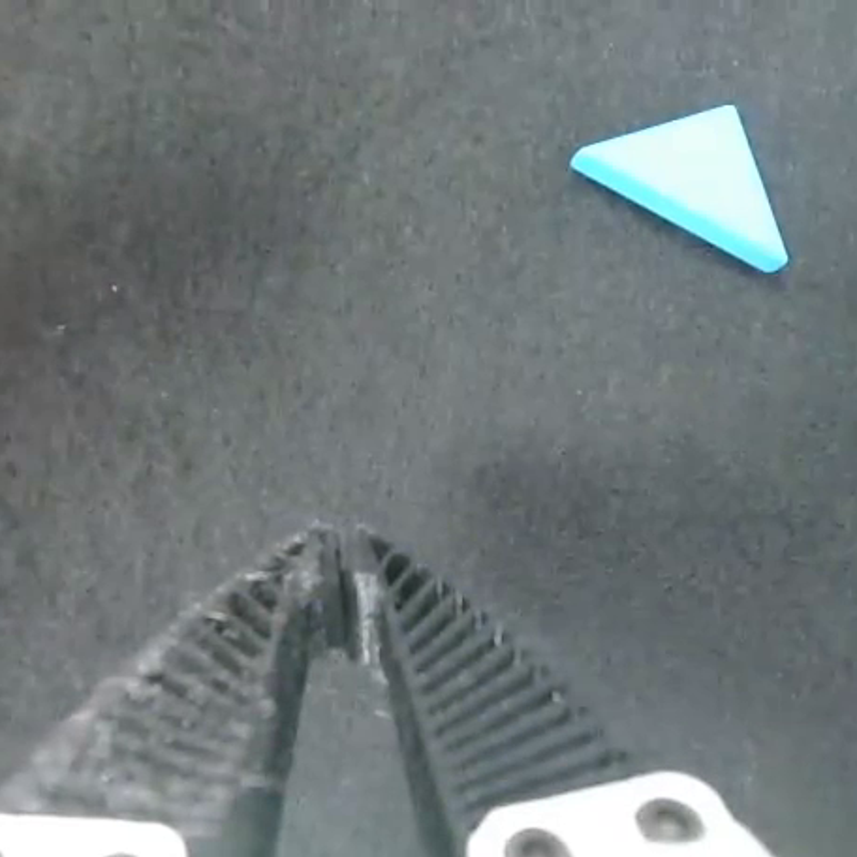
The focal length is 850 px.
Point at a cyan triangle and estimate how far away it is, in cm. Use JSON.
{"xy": [692, 177], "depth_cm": 17.6}
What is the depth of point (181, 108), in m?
0.174
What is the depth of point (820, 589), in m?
0.181
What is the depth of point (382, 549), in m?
0.126
